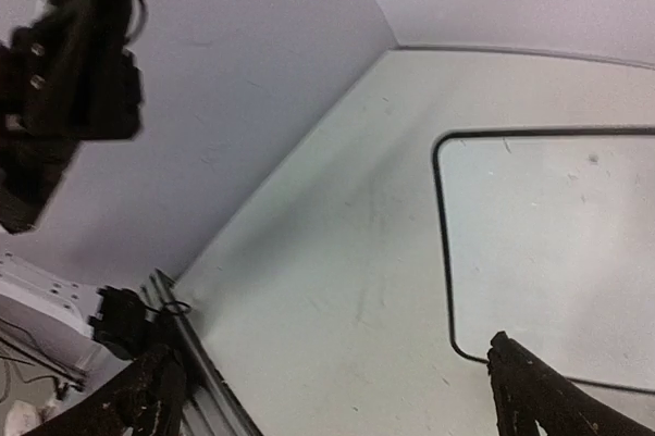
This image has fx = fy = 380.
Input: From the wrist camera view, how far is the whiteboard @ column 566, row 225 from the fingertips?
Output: 18.8 cm in a straight line.
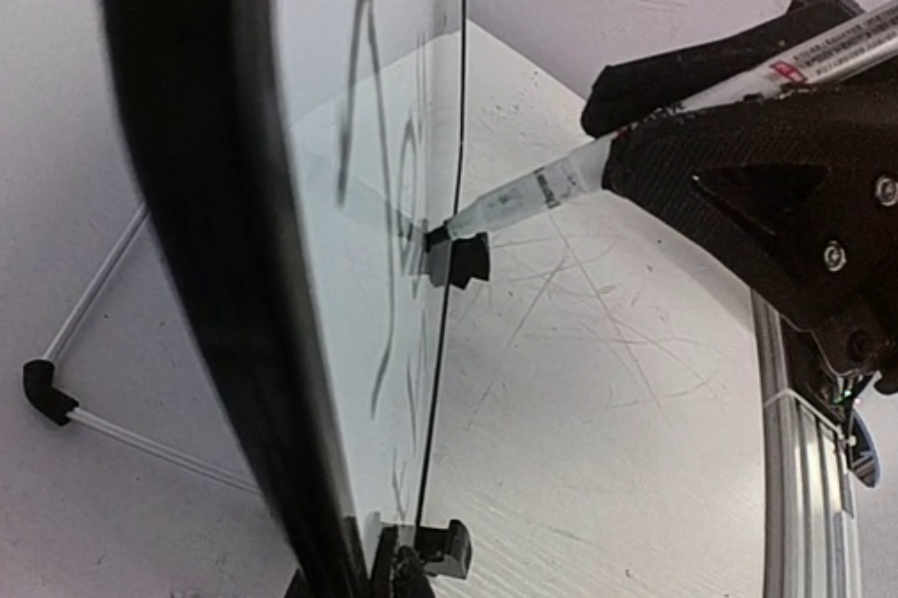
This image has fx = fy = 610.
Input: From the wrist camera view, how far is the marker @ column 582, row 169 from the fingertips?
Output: 8.2 cm in a straight line.
